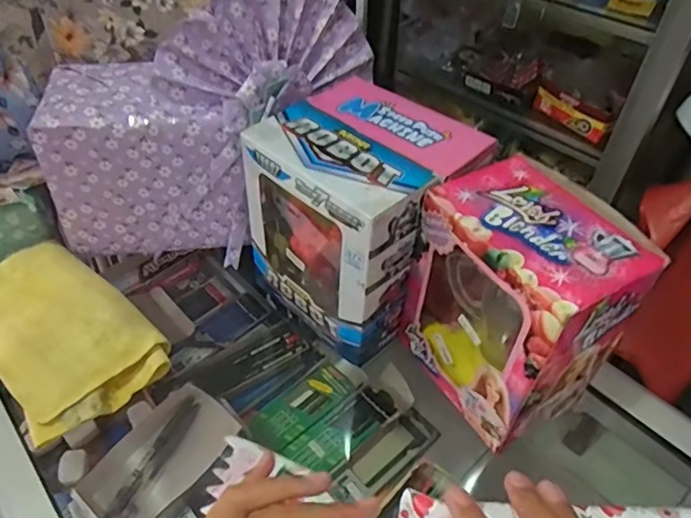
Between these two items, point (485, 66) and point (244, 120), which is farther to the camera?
point (485, 66)

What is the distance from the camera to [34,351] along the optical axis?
374 millimetres

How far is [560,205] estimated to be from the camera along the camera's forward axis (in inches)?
12.74

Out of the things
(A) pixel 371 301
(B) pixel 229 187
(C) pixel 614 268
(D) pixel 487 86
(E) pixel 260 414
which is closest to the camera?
(C) pixel 614 268

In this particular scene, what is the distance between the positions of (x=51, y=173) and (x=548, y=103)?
0.918 m

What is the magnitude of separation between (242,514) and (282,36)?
1.043 ft

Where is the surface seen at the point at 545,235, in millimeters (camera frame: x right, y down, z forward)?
(106, -12, 304)

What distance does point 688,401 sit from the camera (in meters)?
1.201

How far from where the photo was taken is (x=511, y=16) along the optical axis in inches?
38.04

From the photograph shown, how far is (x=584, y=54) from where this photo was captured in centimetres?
116.4

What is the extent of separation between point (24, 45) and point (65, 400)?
337 millimetres

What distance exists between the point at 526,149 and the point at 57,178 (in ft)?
3.654

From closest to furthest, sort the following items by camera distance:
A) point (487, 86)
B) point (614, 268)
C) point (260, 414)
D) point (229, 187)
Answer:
1. point (614, 268)
2. point (229, 187)
3. point (260, 414)
4. point (487, 86)

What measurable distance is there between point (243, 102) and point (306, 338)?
358 millimetres

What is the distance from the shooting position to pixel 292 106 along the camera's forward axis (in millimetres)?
389

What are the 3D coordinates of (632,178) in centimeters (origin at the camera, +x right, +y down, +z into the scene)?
(60.5, -17.1, 122.5)

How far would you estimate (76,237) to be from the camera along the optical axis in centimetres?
45.0

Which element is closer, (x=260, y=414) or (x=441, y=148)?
(x=441, y=148)

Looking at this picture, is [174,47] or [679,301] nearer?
[174,47]

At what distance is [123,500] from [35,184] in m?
0.296

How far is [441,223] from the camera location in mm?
328

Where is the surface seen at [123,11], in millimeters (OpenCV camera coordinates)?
(-181, -202, 439)

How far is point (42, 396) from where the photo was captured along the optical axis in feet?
1.162
